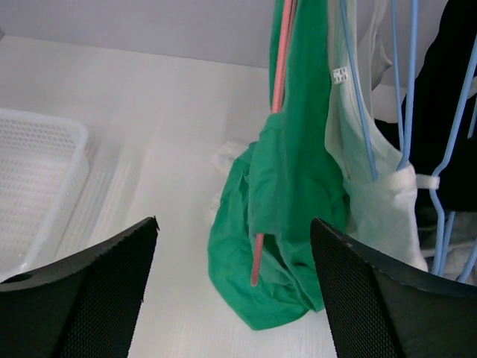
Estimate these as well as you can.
> To push the white cloth near (383, 215) off the nearer of the photo's left and right edges, which side of it do I poke, left or right?
Left.
> Suppose a half-photo thumbnail must exclude the part of the white cloth near (383, 215). Which half, left or right, should it show?
Left.
